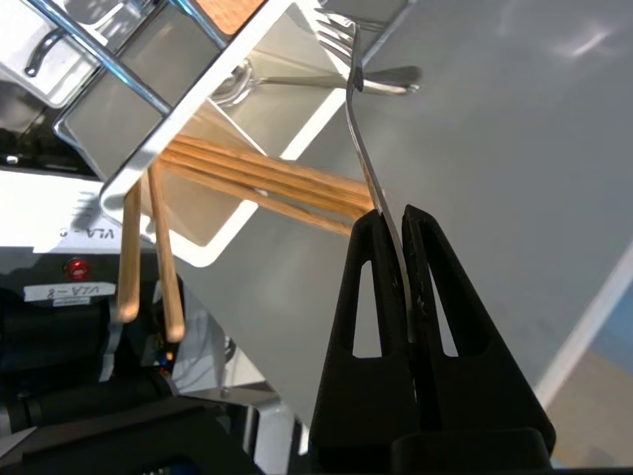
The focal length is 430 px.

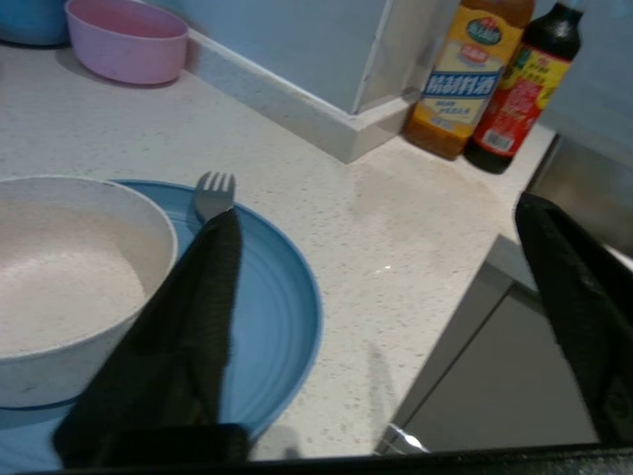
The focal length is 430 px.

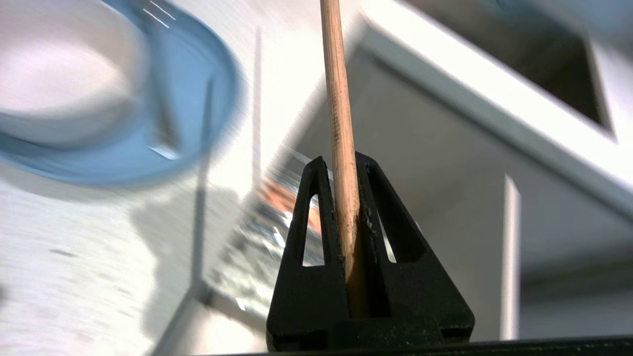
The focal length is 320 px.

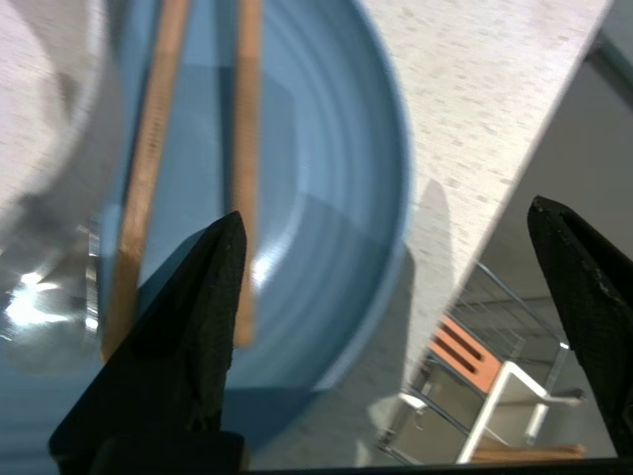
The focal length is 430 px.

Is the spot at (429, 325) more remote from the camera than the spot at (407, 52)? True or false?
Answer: false
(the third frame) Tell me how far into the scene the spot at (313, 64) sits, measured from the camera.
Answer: About 376 mm.
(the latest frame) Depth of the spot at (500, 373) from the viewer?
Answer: It's about 452 mm away.
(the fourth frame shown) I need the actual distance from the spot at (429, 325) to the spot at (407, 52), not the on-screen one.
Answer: My estimate is 121 mm.
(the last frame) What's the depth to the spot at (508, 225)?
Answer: Depth: 584 mm.
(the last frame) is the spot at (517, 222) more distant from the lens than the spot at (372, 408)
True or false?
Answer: true
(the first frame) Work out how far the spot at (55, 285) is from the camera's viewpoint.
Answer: 549 mm, roughly.
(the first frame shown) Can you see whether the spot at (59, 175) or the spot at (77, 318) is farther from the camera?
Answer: The spot at (77, 318) is further away.
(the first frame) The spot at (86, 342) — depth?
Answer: 647 mm.
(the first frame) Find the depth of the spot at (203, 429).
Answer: It's 414 mm away.
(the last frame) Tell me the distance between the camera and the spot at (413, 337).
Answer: That's 163 mm.
